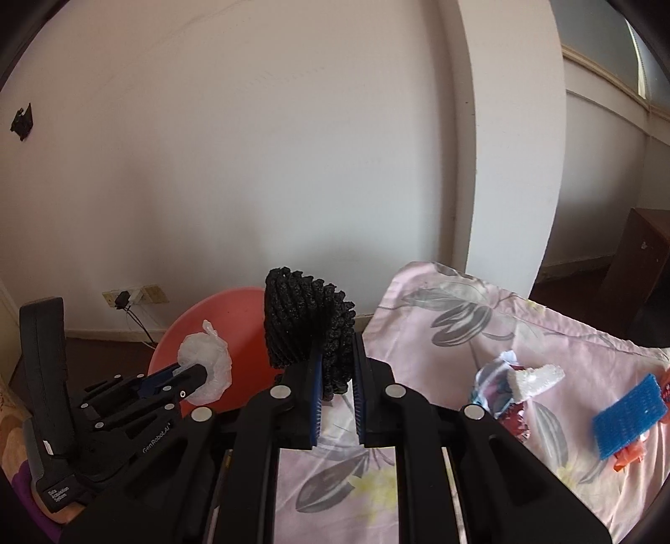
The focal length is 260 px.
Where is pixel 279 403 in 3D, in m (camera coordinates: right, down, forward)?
(-0.018, 0.040, 0.073)

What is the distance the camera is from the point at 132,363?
901 mm

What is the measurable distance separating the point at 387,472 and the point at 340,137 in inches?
23.09

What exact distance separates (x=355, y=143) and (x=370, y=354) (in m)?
0.46

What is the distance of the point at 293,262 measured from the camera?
28.57 inches

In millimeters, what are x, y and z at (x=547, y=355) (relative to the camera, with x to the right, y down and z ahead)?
(242, 91, 211)

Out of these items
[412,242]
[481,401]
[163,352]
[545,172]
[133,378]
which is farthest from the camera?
[412,242]

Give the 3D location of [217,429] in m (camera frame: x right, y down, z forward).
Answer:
(-0.037, 0.047, 0.063)

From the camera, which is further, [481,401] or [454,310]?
[454,310]

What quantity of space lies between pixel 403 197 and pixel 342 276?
11.44 inches

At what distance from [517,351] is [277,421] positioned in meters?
0.28

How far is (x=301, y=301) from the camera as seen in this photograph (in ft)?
0.40

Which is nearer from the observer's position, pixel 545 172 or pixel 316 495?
pixel 316 495

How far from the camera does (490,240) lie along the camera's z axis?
541 mm

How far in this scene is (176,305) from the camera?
841 millimetres

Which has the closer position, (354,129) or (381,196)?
(354,129)

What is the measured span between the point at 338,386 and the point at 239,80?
1.986 ft

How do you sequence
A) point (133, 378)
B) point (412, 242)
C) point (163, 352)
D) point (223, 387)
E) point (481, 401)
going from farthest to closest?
point (412, 242) > point (163, 352) > point (223, 387) > point (481, 401) > point (133, 378)

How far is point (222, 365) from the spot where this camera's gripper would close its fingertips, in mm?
132

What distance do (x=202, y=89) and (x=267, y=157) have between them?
246 mm

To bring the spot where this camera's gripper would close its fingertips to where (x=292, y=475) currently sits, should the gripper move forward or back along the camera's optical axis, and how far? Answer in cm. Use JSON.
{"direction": "forward", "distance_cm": 4.4}

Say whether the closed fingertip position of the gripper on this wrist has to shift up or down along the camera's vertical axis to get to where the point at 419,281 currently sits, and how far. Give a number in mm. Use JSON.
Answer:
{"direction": "up", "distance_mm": 29}

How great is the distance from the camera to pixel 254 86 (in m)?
0.43

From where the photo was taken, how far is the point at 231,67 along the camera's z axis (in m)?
0.39

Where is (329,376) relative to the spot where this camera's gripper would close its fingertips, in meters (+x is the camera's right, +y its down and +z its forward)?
(-0.004, 0.012, -0.012)

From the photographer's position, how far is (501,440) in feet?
0.17

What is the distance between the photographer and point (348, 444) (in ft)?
0.64
